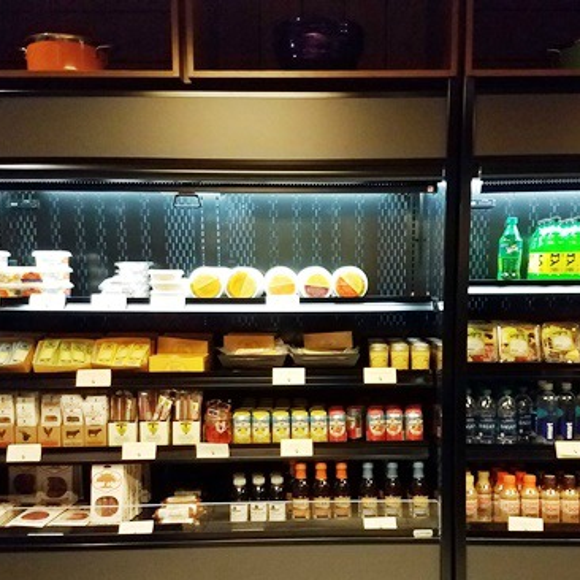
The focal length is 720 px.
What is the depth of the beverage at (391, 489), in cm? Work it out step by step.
Edge pixels: (392, 461), (392, 516)
Actual size ≈ 20.9 cm
Size in the image = 516 - 461 = 55 px
Distance = focal length × actual size / size in the image = 720 × 20.9 / 55 = 273.6 cm
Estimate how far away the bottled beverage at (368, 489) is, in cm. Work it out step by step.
Edge pixels: (368, 461), (368, 517)
Actual size ≈ 21.3 cm
Size in the image = 517 - 461 = 56 px
Distance = focal length × actual size / size in the image = 720 × 21.3 / 56 = 273.9 cm
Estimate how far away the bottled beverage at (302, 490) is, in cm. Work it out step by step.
Edge pixels: (298, 462), (301, 519)
Actual size ≈ 22.0 cm
Size in the image = √((301 - 298)² + (519 - 462)²) = 57 px
Distance = focal length × actual size / size in the image = 720 × 22.0 / 57 = 277.9 cm
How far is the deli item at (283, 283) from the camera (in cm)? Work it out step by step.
Edge pixels: (264, 281), (297, 281)
Actual size ≈ 11.8 cm
Size in the image = 297 - 264 = 33 px
Distance = focal length × actual size / size in the image = 720 × 11.8 / 33 = 257.5 cm
